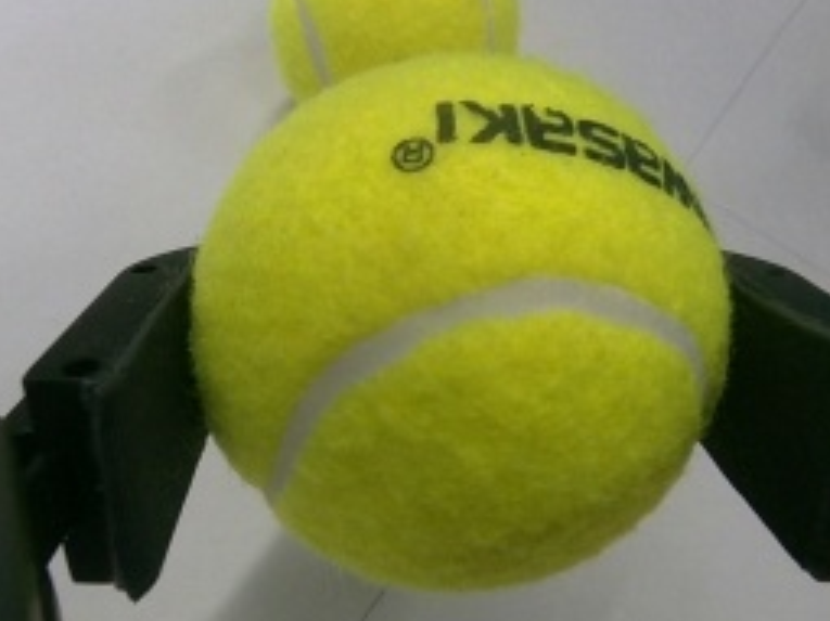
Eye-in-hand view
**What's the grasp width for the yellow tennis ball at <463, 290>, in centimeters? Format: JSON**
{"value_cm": 6.5}

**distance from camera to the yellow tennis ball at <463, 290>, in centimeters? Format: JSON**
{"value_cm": 7.0}

